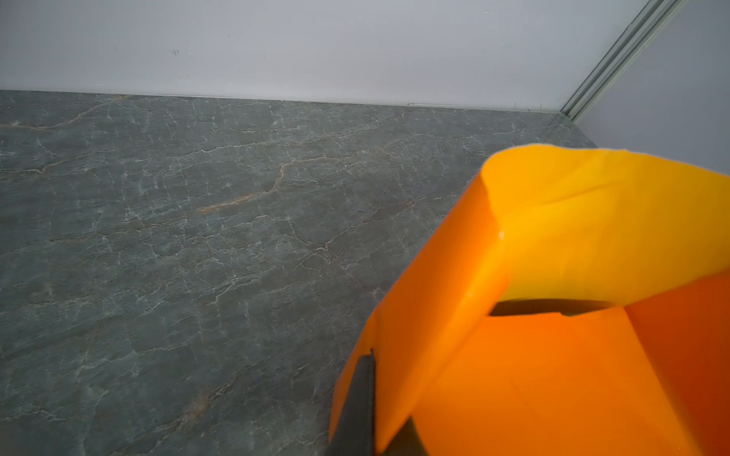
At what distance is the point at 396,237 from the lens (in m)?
0.297

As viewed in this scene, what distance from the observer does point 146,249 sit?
23.5 cm

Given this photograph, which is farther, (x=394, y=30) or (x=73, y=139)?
(x=394, y=30)

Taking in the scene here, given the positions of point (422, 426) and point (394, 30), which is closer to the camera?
point (422, 426)

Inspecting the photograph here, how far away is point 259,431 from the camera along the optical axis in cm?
18.2

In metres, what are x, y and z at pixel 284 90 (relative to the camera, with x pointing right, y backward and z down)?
(-0.134, -0.403, -0.196)

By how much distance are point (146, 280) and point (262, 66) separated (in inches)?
12.23

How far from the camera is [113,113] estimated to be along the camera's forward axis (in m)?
0.316

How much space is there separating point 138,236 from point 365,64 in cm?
37.5

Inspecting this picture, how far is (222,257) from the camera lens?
0.244 meters

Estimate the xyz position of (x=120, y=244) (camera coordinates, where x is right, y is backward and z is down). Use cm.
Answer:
(-22.6, -23.3, 1.7)

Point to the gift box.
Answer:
[548,307]

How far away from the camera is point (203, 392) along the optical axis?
18.7 cm

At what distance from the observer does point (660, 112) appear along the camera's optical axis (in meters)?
0.476

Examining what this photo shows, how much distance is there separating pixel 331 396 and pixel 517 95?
0.621 meters

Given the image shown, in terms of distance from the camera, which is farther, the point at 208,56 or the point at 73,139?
the point at 208,56

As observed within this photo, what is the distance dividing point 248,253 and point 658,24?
30.89 inches

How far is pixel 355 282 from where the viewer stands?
10.12 inches
